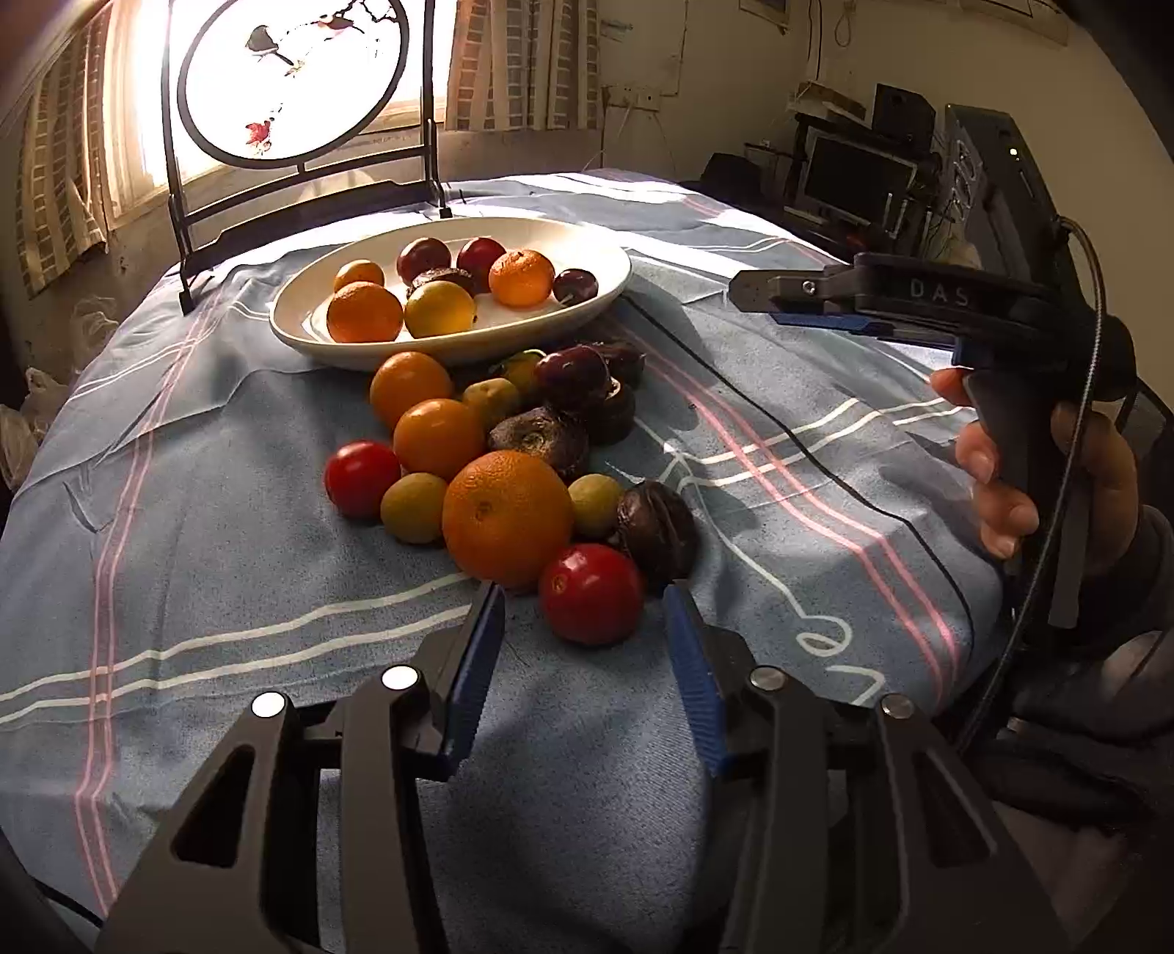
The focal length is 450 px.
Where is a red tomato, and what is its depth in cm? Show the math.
Location: (591, 593)
Opposite edges: (538, 595), (643, 595)
Apparent size = 643 − 538 = 105 px
Real size ≈ 2.9 cm
Distance from the camera = focal length × real size / apparent size = 450 × 2.9 / 105 = 12.4 cm
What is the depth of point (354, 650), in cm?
12.4
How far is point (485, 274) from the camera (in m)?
0.285
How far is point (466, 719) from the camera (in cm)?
7.4
